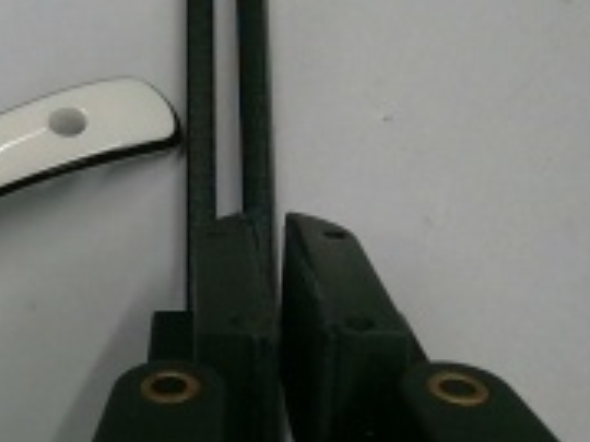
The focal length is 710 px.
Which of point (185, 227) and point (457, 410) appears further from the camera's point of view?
point (185, 227)

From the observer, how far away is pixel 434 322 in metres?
0.122

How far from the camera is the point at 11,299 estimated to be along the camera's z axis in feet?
0.382

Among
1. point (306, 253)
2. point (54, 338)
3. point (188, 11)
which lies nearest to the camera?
point (306, 253)

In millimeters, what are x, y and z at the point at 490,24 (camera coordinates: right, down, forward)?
(39, -40, 151)

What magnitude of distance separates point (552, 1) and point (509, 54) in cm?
1.7

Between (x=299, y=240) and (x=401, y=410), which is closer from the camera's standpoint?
(x=401, y=410)

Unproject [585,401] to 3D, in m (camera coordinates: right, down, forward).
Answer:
(0.045, 0.029, 0.119)

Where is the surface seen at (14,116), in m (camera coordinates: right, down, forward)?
(-0.048, -0.018, 0.118)

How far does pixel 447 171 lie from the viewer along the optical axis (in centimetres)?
13.5

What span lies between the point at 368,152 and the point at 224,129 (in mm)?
27

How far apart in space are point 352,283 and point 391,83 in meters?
0.070

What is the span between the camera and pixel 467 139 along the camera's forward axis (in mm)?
138

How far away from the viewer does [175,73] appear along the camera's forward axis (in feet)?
0.458

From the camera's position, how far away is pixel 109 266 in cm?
12.1

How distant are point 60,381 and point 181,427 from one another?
5.7 centimetres

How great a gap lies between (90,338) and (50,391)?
1.0 cm

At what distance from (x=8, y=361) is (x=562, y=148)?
10.6 centimetres

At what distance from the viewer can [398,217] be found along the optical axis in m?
0.130

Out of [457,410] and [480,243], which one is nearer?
[457,410]

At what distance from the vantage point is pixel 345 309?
7.7cm

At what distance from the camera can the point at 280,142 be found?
135 millimetres

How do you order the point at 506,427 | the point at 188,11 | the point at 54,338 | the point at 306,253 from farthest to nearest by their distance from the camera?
the point at 188,11 → the point at 54,338 → the point at 306,253 → the point at 506,427
